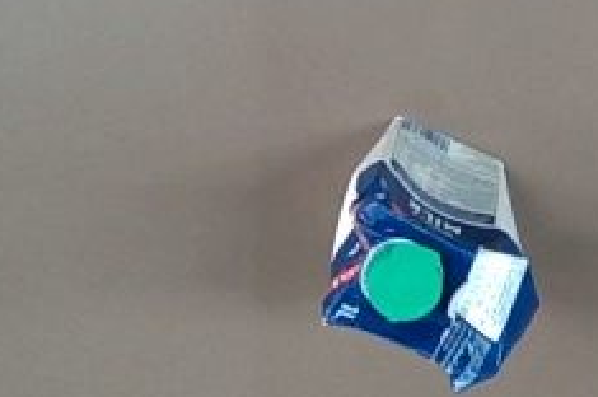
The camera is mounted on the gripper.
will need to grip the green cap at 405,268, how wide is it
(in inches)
about 1.3 in

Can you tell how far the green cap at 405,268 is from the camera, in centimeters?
about 40.2 cm

